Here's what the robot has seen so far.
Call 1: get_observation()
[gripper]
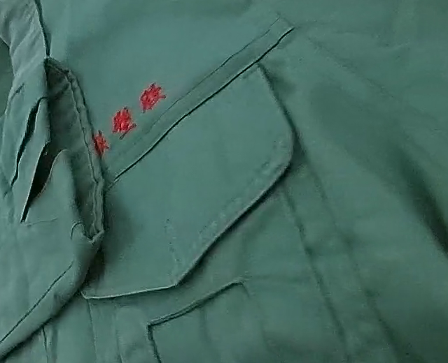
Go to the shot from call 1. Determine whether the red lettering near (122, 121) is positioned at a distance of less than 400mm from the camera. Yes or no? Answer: Yes
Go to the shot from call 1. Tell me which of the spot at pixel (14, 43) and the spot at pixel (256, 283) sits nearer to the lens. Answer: The spot at pixel (256, 283)
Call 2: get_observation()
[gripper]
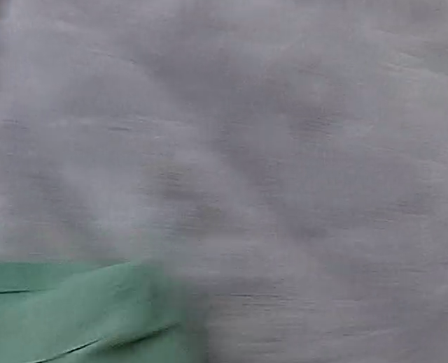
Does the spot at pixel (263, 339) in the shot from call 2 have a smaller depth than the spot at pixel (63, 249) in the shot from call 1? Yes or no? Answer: Yes
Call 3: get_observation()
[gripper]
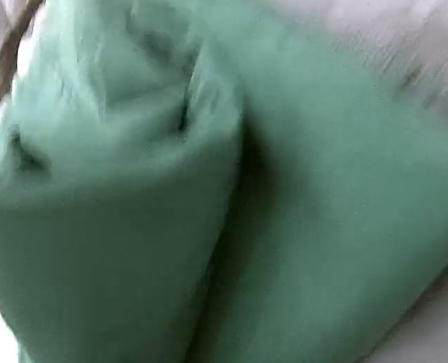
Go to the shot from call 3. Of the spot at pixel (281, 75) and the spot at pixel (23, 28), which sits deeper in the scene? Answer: The spot at pixel (23, 28)
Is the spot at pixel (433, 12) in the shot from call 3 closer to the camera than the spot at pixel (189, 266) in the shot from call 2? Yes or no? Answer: Yes
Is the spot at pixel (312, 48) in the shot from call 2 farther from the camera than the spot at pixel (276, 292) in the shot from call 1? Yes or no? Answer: Yes
